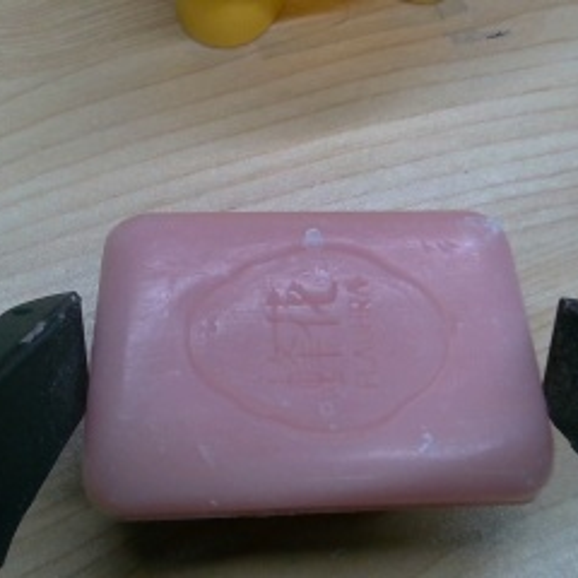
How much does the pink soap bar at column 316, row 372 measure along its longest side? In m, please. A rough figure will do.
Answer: about 0.07 meters
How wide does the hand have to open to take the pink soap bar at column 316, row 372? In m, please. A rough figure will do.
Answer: about 0.05 meters
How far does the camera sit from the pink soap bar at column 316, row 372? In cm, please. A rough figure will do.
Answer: about 8 centimeters
